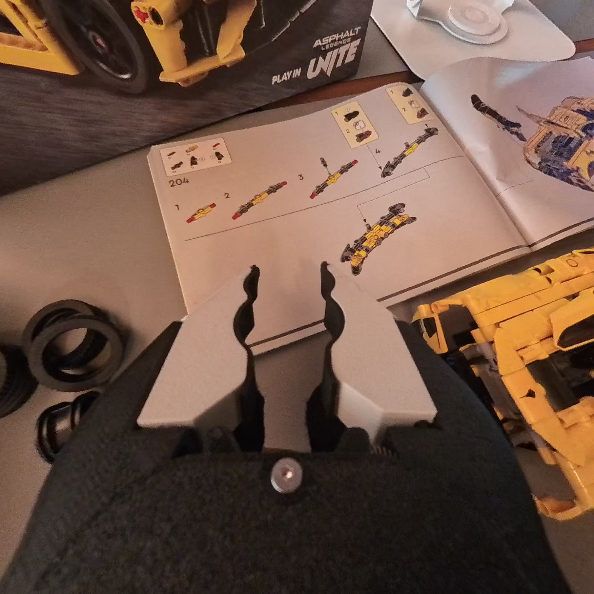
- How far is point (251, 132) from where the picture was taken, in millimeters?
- 233 millimeters
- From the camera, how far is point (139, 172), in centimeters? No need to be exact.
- 21 centimeters
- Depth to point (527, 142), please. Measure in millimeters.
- 247 millimeters
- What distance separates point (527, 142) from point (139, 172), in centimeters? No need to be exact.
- 35 centimeters
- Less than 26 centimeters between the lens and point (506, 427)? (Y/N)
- Y
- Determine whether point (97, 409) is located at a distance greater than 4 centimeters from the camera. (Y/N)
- Y
